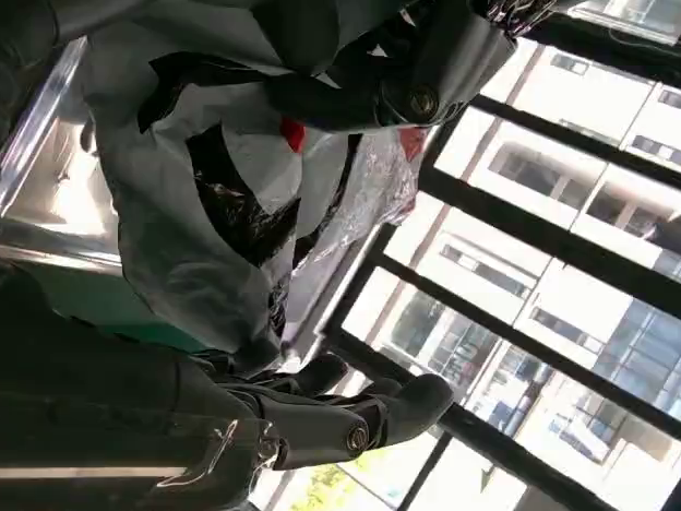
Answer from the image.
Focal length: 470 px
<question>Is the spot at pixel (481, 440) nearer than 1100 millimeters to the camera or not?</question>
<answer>no</answer>
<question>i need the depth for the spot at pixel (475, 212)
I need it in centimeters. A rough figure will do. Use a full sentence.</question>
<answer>The camera sees the spot at pixel (475, 212) at a depth of 300 centimeters.</answer>
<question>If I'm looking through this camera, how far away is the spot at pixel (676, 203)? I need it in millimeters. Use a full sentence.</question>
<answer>The spot at pixel (676, 203) has a depth from the camera of 2676 millimeters.</answer>
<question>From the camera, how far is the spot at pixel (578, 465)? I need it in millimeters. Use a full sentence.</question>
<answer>From where the picture was taken, the spot at pixel (578, 465) is about 2564 millimeters away.</answer>
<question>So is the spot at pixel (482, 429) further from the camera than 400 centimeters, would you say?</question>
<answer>no</answer>
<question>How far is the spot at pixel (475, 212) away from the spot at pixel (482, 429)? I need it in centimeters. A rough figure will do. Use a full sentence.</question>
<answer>distance from the spot at pixel (475, 212) to the spot at pixel (482, 429) is roughly 130 centimeters</answer>
